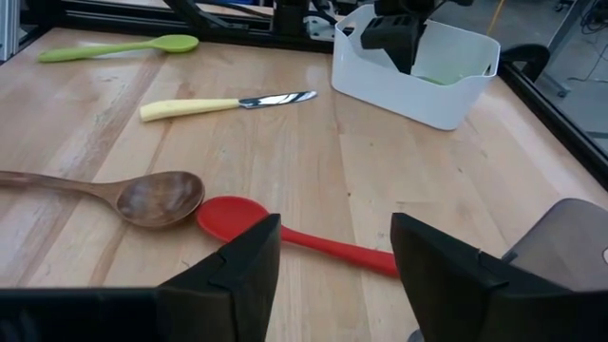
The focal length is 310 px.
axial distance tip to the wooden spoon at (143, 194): 13.4cm
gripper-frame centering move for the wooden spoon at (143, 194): 14.5cm to the left, 4.9cm down
